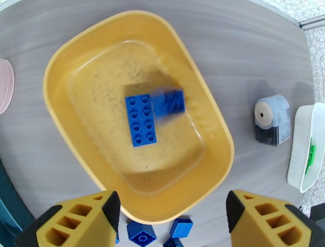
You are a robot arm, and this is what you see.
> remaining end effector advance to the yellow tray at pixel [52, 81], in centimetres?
10.0
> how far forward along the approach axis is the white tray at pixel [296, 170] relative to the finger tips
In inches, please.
6.3
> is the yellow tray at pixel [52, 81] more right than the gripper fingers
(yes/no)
no
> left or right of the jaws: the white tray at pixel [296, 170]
right
